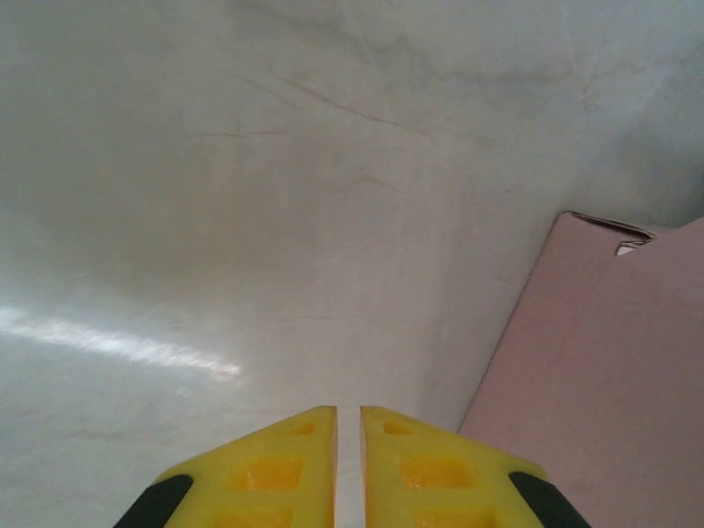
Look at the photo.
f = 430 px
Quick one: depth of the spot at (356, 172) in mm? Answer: 108
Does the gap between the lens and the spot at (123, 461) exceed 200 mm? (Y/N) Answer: N
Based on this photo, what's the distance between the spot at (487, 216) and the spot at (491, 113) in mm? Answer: 32
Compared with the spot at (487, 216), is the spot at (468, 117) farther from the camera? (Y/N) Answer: N
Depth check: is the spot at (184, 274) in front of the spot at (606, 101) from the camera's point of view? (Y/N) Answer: Y
